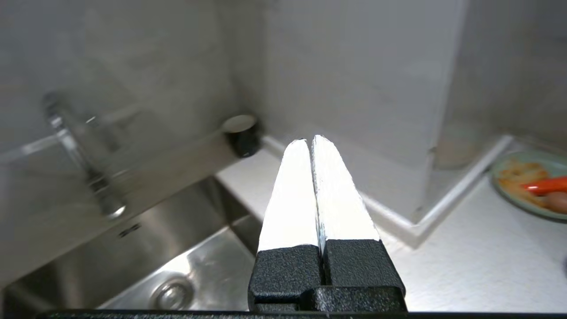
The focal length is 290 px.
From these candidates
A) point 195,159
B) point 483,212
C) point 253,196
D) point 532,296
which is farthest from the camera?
point 195,159

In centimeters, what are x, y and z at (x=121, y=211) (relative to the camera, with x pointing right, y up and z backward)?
(-41.0, -11.8, -72.1)

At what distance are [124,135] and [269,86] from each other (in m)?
0.395

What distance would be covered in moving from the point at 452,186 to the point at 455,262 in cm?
14.5

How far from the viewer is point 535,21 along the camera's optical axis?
44.2cm

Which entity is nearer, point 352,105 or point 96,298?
point 352,105

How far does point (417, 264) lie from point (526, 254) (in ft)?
0.599

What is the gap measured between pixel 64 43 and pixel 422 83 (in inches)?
26.34

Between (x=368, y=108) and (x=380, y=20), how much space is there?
0.126m

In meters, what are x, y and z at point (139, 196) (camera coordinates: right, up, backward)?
(-0.379, -0.084, -0.754)

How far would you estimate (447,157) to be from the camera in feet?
1.461

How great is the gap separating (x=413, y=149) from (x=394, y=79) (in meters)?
0.106

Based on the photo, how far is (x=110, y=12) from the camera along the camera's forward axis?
1.952 ft

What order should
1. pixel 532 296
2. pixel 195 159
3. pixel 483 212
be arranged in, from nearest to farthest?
pixel 532 296
pixel 483 212
pixel 195 159

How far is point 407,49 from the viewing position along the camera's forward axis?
13.28 inches

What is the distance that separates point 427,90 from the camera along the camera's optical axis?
0.346 m

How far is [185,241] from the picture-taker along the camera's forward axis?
0.822 metres

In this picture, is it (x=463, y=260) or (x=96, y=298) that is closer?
(x=463, y=260)

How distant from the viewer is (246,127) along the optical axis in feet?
2.495

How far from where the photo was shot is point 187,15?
689mm

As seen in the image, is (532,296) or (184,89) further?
(184,89)

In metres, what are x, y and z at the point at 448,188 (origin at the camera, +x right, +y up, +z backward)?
(0.312, -0.045, -0.543)

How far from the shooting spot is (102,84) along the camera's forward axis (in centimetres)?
64.0
